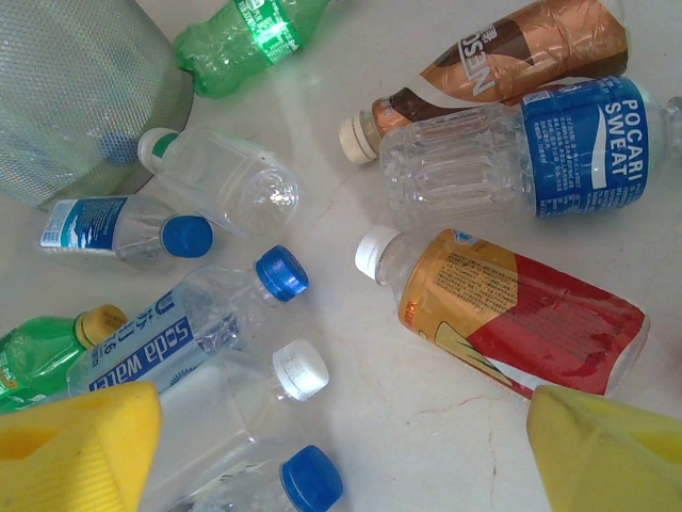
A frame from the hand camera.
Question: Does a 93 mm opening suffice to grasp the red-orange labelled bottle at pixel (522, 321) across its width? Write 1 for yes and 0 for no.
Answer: 1

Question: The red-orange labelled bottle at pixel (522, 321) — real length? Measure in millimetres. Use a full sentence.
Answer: The overall length of the red-orange labelled bottle at pixel (522, 321) works out to 131 mm.

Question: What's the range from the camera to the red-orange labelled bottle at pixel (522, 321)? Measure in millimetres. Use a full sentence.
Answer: From the lens, the red-orange labelled bottle at pixel (522, 321) is about 169 mm away.

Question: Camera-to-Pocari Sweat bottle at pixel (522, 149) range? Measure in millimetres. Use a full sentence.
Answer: The estimated depth of the Pocari Sweat bottle at pixel (522, 149) from the camera is 195 mm.

